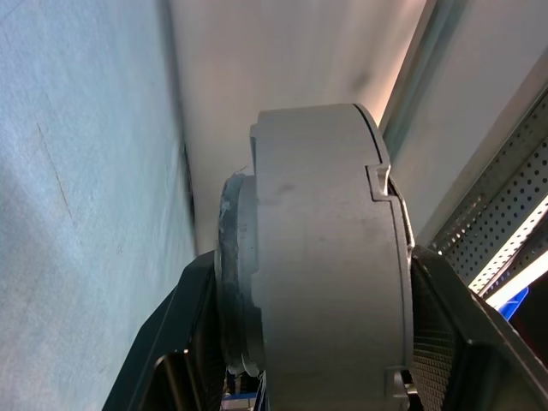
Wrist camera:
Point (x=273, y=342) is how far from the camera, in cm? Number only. 6.8
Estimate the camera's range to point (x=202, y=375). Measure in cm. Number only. 6.8
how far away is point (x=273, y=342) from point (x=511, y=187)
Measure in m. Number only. 0.678
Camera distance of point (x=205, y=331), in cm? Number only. 7.0
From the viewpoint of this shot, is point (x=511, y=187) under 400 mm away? No
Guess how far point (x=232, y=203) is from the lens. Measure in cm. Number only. 8.5
